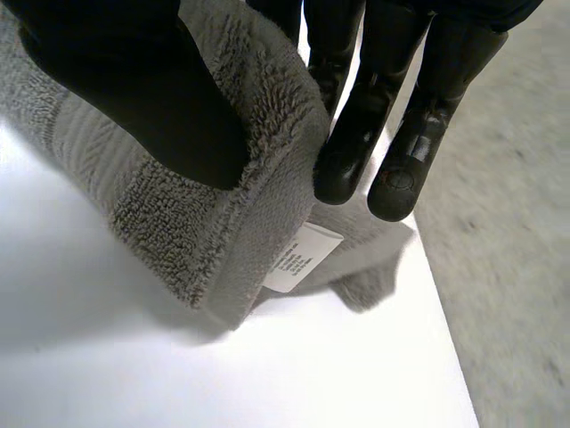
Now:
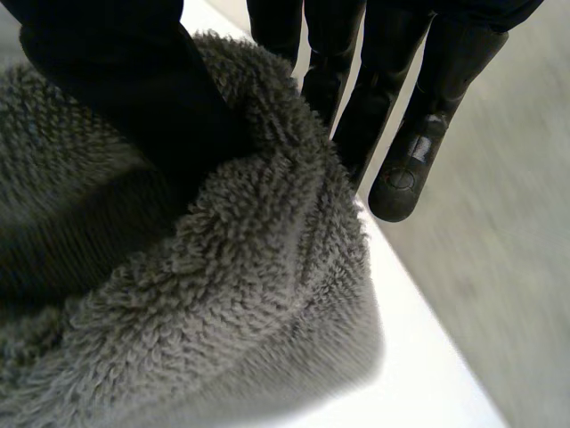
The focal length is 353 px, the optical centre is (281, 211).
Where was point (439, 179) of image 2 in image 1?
[473, 97]
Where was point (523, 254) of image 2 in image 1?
[544, 195]
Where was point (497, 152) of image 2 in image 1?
[554, 71]
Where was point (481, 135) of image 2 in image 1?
[541, 48]
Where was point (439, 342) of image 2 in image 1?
[413, 265]
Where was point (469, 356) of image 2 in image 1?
[446, 295]
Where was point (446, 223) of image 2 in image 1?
[466, 148]
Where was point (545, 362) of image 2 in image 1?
[528, 317]
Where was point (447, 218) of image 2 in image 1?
[469, 142]
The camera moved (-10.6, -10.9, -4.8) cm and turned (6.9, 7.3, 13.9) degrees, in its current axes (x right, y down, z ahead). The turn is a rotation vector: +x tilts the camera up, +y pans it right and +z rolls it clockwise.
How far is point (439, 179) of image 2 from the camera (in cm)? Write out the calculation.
In image 1: (473, 97)
Lens distortion: small
Corrected for the turn = (473, 97) rotated by (-6.9, -7.3, -13.9) degrees = (388, 113)
Parallax in y = 113 − 179 = -66 px
Pixels from centre = 113 − 211 = -98 px
Depth = (focal length × move down − pixels from centre × move ahead) / parallax = (353 × (-10.9) − (-98) × (-4.8)) / (-66) = (-3847.7 − 470.4) / (-66) = -4318.1 / (-66) = 65.4 cm
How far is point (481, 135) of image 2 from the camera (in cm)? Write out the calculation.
In image 1: (541, 48)
Lens distortion: small
Corrected for the turn = (541, 48) rotated by (-6.9, -7.3, -13.9) degrees = (432, 61)
Parallax in y = 61 − 135 = -74 px
Pixels from centre = 61 − 211 = -150 px
Depth = (focal length × move down − pixels from centre × move ahead) / parallax = (353 × (-10.9) − (-150) × (-4.8)) / (-74) = (-3847.7 − 720) / (-74) = -4567.7 / (-74) = 61.7 cm
